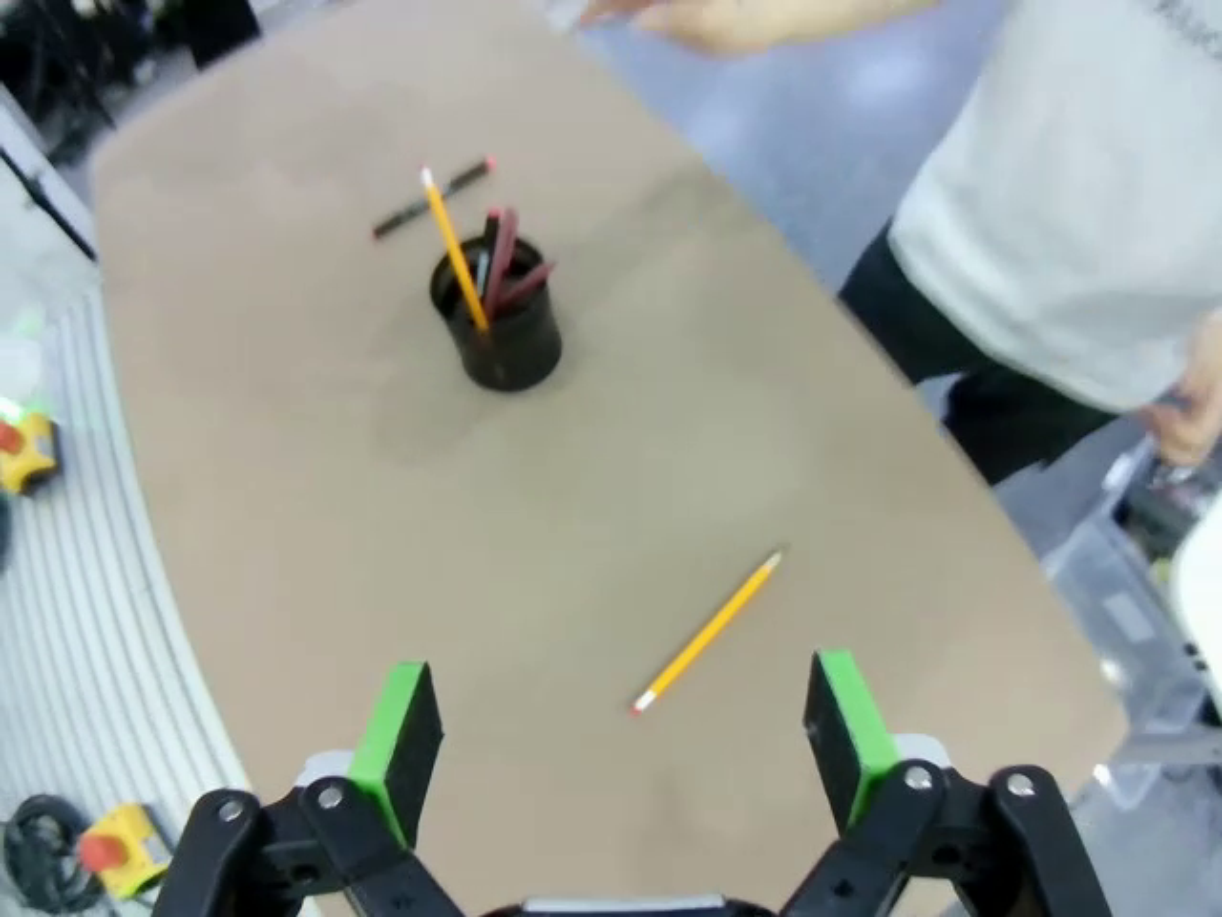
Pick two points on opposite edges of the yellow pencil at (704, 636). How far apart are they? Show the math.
True size: about 15.4 cm
Edge pixels: (633, 714), (783, 551)
Size in the image = sqrt((783 - 633)^2 + (714 - 551)^2) = 222 px
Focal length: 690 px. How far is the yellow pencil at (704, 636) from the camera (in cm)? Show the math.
Distance = focal length * true size / size in the image = 690 * 15.4 / 222 = 47.9 cm
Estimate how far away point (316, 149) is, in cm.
64.0
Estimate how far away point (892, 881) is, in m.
0.073
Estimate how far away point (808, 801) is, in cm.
42.6
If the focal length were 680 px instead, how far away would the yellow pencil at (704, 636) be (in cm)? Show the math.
Distance = focal length * true size / size in the image = 680 * 15.4 / 222 = 47.2 cm
